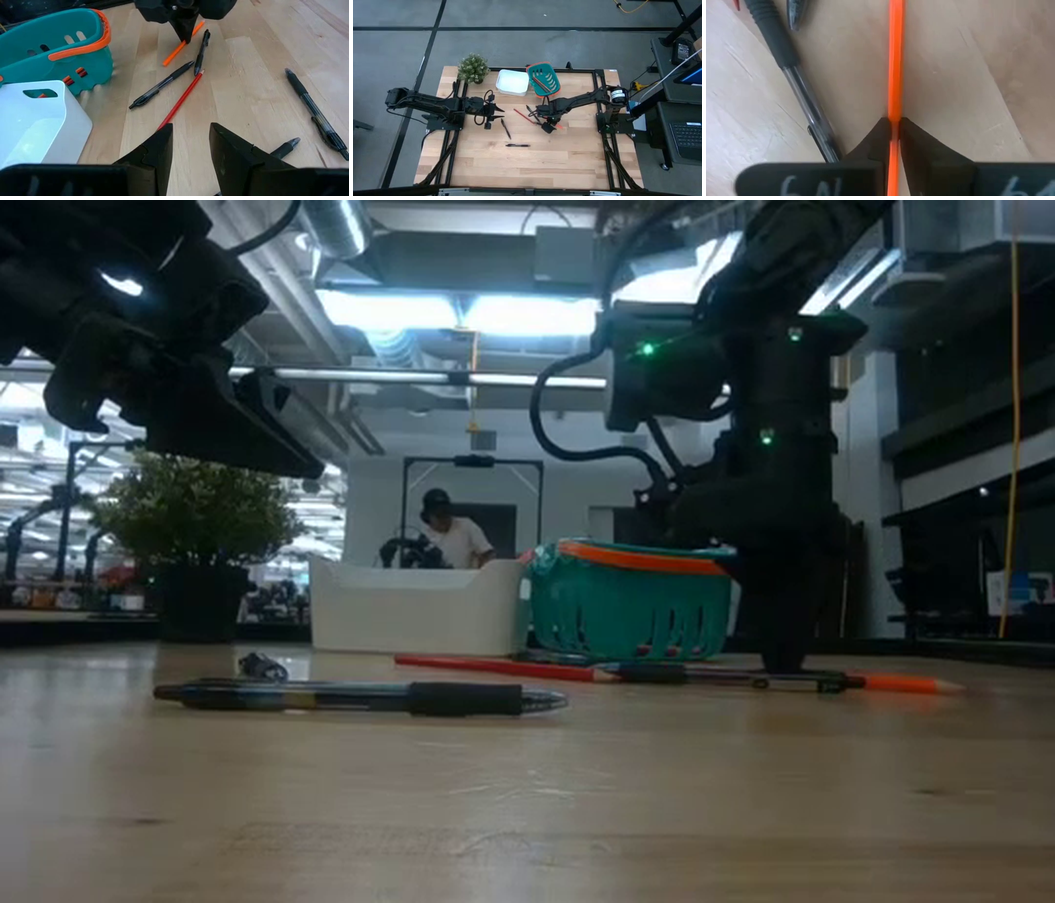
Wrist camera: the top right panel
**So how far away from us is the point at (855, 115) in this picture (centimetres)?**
That's 10.4 centimetres.

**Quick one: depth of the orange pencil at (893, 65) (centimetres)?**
Depth: 9.0 centimetres.

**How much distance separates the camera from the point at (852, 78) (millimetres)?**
Approximately 96 millimetres.

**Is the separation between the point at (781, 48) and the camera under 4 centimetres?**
No

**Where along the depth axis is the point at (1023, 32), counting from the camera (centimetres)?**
Around 8.7 centimetres.

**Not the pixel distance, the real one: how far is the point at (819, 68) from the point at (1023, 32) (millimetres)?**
It's about 106 millimetres.

